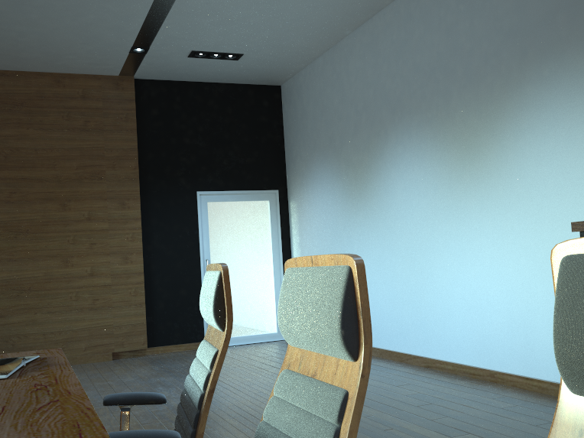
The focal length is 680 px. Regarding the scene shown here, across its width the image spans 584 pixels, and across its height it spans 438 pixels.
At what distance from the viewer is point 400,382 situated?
5.88 metres

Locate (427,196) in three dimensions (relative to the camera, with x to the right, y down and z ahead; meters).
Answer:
(1.30, -0.22, 6.46)

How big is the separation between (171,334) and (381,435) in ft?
17.7

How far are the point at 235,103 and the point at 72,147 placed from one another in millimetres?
2331

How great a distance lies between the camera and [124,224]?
8941 mm

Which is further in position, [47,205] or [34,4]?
[47,205]

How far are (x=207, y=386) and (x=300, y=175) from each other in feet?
24.6

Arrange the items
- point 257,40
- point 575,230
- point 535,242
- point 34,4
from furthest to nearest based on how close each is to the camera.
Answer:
point 257,40, point 34,4, point 535,242, point 575,230

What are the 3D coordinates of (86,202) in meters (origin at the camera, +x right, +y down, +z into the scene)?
(-2.63, -0.21, 8.78)

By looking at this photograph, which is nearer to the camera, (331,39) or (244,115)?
(331,39)

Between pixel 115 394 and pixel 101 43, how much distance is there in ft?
20.2

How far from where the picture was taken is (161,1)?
6.66 meters

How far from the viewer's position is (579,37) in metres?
4.63

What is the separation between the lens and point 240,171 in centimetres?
968

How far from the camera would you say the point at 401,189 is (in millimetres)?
6911

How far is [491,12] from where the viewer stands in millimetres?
5488

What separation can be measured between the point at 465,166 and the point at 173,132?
4.76 m

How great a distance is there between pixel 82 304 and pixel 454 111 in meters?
5.29

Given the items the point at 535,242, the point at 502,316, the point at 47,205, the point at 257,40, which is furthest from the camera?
the point at 47,205

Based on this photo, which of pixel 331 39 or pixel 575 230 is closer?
pixel 575 230

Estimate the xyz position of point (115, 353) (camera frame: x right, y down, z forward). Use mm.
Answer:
(-2273, 1739, 8829)

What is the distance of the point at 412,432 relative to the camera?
421 centimetres

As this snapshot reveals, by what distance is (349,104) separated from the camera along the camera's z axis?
794cm
